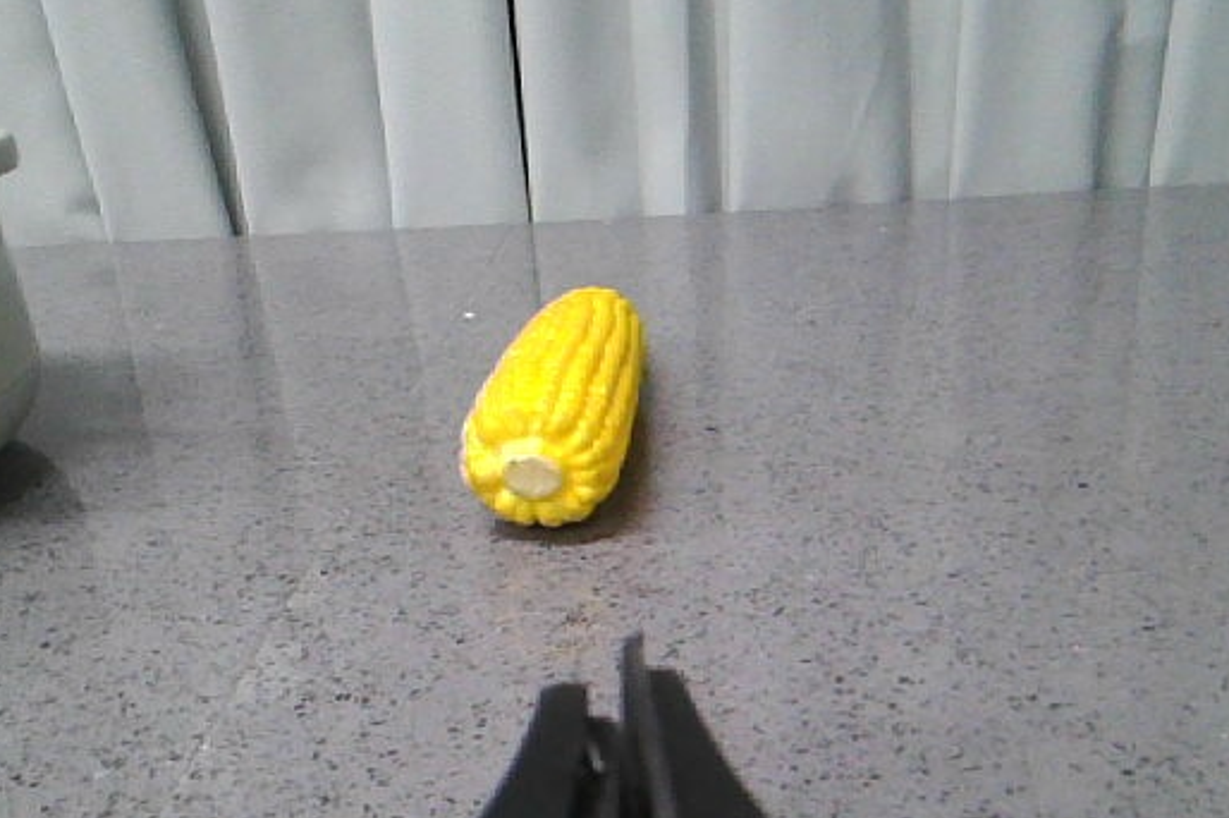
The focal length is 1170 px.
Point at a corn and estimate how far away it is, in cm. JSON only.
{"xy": [548, 424], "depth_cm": 34.5}
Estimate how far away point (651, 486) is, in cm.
39.1
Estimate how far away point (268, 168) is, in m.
0.768
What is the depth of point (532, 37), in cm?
72.0
